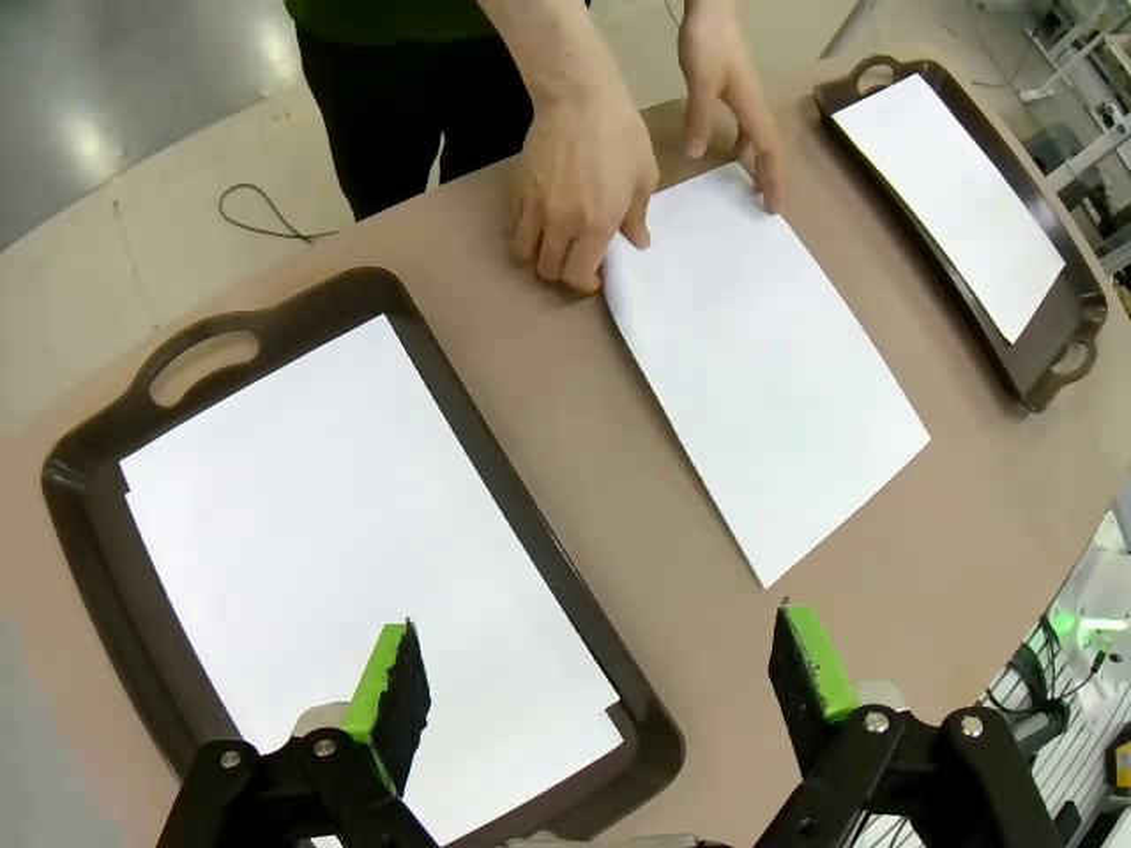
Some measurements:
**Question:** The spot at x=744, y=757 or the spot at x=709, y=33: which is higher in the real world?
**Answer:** the spot at x=709, y=33

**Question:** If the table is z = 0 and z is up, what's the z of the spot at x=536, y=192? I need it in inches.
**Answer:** 2.4 in

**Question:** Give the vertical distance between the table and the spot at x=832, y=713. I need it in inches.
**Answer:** 12.1 in

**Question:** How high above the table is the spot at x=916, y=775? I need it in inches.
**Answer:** 12.6 in

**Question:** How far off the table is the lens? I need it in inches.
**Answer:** 16.1 in

